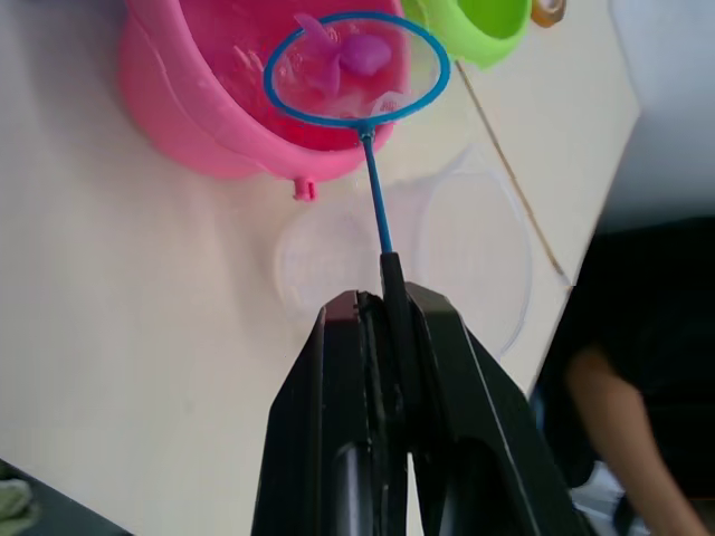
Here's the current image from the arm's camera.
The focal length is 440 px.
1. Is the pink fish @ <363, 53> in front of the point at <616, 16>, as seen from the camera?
yes
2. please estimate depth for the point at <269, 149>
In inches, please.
Somewhere near 6.7 inches.
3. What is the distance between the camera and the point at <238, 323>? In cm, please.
About 23.5 centimetres from the camera.
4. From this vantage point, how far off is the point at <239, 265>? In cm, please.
Maybe 23.6 centimetres.
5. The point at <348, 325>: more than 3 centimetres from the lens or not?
yes
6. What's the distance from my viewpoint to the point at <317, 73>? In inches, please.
Looks like 7.0 inches.
